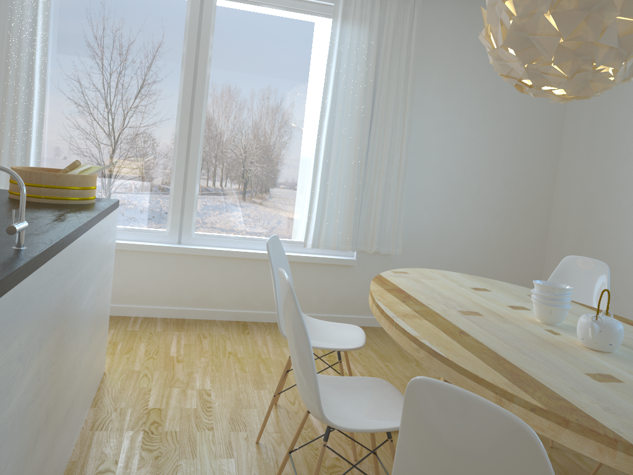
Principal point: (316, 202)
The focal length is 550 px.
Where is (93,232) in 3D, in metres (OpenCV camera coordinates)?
(-0.90, 0.12, 2.22)

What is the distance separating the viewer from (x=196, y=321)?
13.3ft

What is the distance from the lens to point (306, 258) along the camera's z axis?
4208mm

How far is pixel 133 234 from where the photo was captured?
4.02m

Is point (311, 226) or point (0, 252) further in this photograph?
point (311, 226)

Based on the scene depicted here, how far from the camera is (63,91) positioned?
12.6ft

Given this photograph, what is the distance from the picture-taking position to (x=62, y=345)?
71.1 inches

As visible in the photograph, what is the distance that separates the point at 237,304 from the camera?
4175 mm

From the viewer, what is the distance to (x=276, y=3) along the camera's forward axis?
13.4 ft

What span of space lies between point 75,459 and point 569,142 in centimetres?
417

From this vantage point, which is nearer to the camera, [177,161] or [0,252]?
[0,252]

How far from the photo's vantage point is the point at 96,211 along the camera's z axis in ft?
7.69

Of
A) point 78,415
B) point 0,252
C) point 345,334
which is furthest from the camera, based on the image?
point 345,334

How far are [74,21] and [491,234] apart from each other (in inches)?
141

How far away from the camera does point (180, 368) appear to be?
3159mm

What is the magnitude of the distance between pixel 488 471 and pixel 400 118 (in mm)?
3530

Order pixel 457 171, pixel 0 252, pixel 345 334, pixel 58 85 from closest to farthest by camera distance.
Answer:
pixel 0 252
pixel 345 334
pixel 58 85
pixel 457 171

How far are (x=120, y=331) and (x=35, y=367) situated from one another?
2.27 meters

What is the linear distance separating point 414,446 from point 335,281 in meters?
3.26

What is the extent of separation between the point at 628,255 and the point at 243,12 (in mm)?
3276

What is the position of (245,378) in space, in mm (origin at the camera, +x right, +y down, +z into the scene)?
(-406, 1000, 3113)

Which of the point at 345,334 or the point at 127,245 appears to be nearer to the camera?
the point at 345,334

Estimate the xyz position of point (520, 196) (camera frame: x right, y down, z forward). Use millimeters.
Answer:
(1723, -50, 4615)
